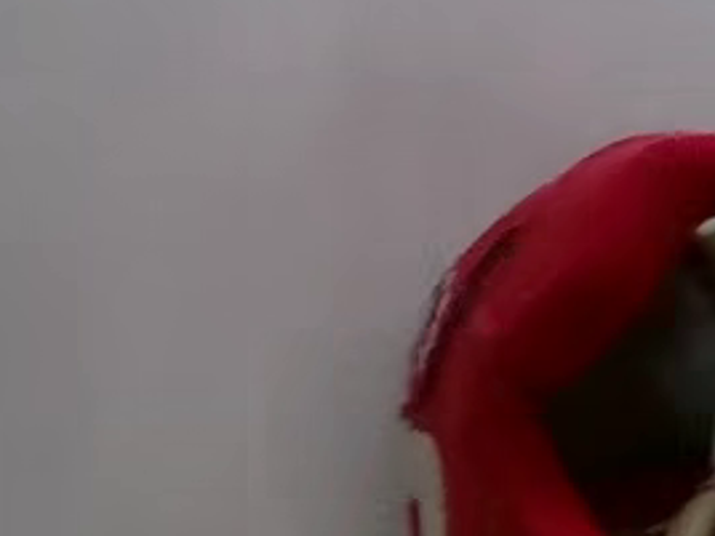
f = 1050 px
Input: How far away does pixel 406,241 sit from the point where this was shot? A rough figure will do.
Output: About 16 centimeters.
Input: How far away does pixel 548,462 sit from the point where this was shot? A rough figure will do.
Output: About 12 centimeters.
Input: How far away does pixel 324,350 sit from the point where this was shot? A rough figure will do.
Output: About 16 centimeters.
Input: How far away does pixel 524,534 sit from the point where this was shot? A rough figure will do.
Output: About 12 centimeters.
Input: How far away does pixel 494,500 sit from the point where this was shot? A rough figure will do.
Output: About 12 centimeters.
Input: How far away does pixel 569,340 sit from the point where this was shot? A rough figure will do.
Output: About 12 centimeters.
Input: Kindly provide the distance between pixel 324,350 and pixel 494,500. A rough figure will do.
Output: About 4 centimeters.
